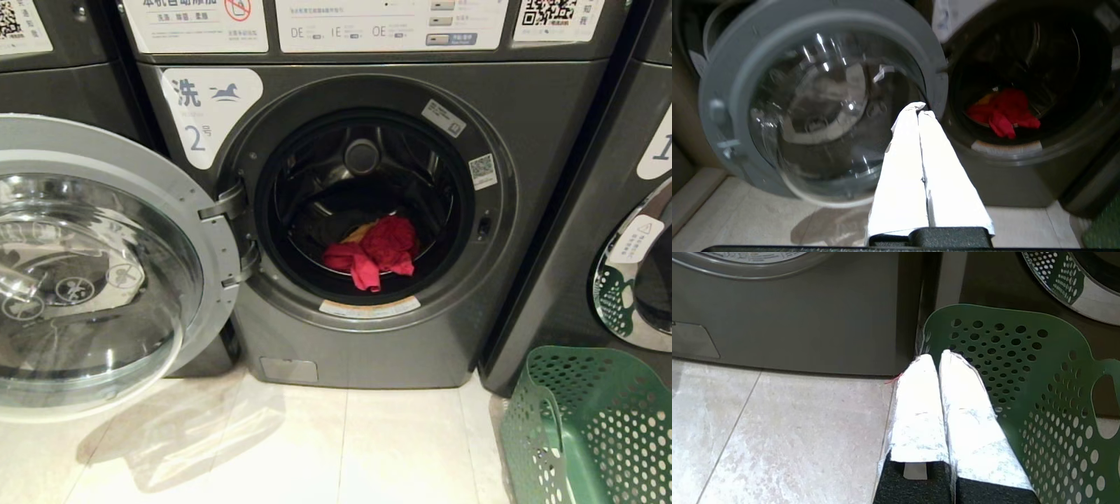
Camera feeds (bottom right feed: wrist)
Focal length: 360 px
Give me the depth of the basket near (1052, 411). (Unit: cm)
68.0 cm.
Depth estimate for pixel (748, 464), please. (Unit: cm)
79.1 cm.
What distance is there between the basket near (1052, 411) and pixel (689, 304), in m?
0.775 m.
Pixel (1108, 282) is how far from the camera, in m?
0.577 m.
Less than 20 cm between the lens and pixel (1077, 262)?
Nope.
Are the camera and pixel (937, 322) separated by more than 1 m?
Nope.
